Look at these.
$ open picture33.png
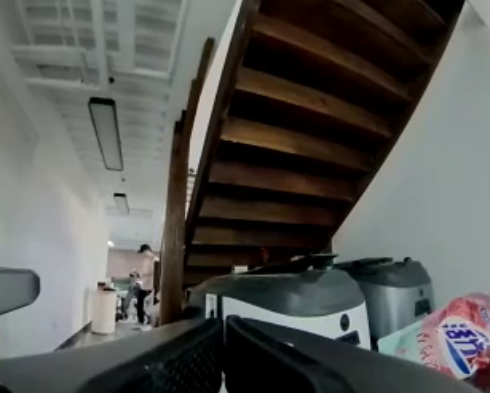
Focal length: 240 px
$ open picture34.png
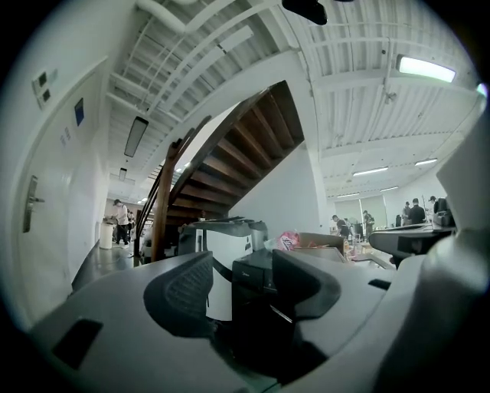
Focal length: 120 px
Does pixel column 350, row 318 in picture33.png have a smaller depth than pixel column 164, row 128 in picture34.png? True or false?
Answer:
true
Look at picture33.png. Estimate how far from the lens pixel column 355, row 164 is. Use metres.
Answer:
1.67 m
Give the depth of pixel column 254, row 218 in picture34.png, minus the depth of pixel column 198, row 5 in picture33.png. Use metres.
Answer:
1.12 m
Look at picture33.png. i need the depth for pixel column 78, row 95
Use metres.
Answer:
1.90 m
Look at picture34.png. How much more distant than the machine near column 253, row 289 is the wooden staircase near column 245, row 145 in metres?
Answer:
1.05 m
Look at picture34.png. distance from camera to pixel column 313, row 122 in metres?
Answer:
1.37 m
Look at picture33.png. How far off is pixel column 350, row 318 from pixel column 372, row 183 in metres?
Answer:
1.37 m
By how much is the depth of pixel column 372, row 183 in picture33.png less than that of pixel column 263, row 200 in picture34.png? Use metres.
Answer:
0.39 m
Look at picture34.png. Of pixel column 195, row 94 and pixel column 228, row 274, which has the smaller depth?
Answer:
pixel column 228, row 274
